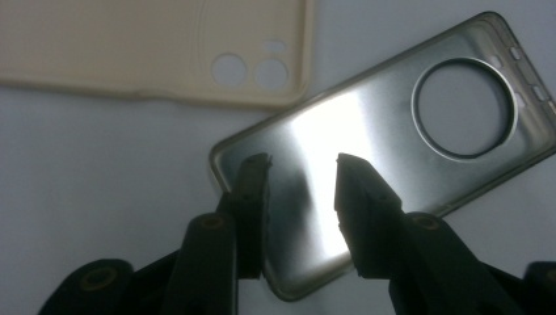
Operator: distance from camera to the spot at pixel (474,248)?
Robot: 5.8 inches.
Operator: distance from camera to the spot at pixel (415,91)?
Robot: 6.0 inches.
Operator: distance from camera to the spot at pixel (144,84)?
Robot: 5.6 inches.
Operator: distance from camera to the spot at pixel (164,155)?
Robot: 5.5 inches.
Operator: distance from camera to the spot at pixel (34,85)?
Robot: 5.4 inches.
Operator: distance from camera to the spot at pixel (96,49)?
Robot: 5.5 inches.
